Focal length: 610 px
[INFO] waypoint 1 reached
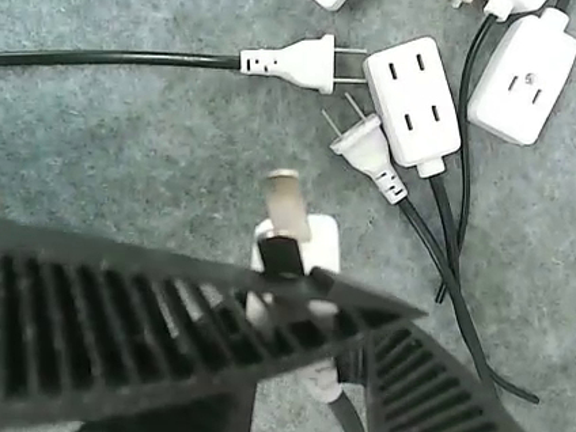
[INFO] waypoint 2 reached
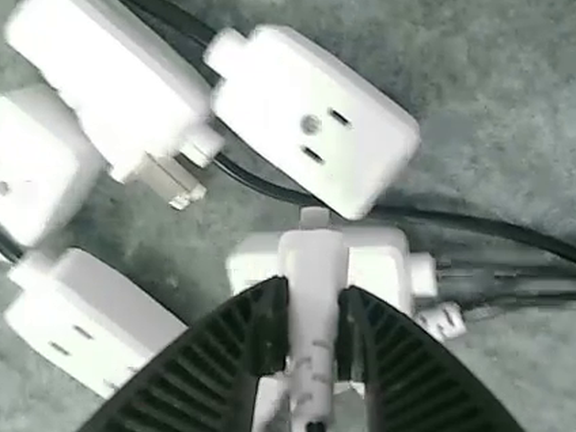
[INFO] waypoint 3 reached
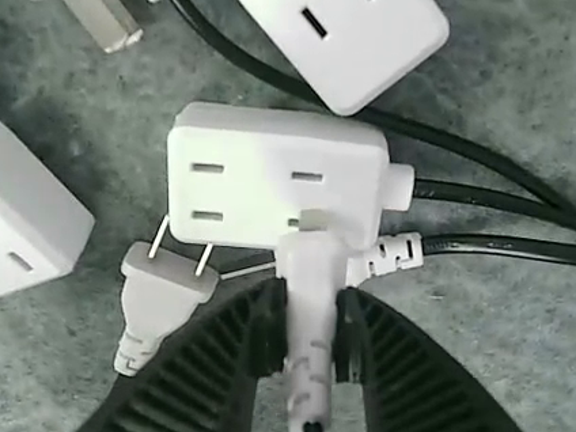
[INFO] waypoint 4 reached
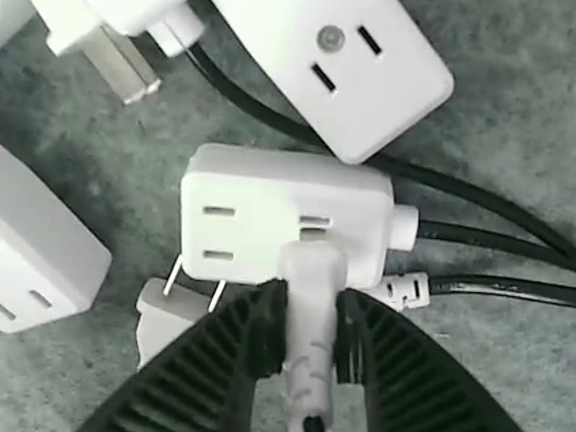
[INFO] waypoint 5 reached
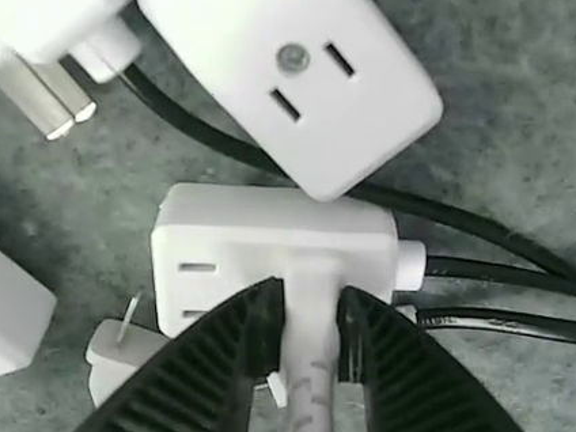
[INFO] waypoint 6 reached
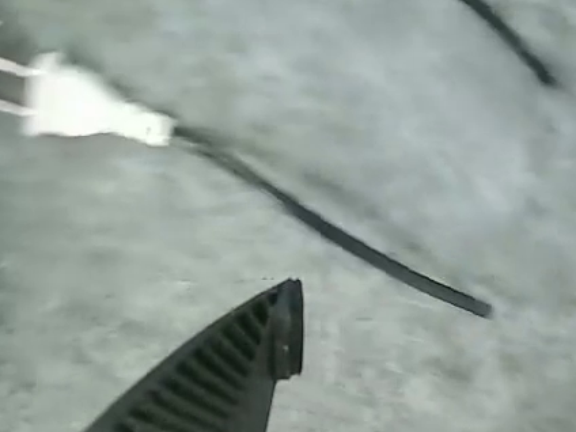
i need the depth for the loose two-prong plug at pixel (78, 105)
0.191 metres
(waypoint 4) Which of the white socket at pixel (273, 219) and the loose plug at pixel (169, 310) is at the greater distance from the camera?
the loose plug
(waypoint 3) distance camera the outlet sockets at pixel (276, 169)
0.142 metres
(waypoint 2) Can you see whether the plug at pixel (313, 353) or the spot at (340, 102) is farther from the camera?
the spot at (340, 102)
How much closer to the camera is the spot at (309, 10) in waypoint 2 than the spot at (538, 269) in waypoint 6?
0.035 metres
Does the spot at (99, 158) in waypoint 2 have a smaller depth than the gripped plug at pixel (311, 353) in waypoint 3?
nope
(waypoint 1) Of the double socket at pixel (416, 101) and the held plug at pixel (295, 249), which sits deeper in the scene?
the double socket
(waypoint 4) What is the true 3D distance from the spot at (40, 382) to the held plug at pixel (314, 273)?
0.107 metres
